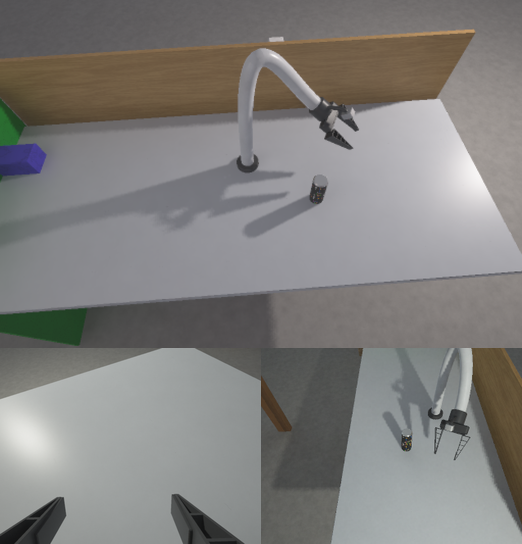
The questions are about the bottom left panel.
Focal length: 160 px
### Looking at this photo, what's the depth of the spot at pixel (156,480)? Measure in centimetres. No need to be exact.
It's 29 cm away.

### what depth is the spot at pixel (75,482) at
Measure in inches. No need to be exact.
The camera is 12 in from the spot at pixel (75,482).

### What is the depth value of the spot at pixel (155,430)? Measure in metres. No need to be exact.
About 0.36 m from the camera.

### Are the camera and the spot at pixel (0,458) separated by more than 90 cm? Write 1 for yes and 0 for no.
0

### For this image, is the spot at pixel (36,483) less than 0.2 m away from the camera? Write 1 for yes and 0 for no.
0

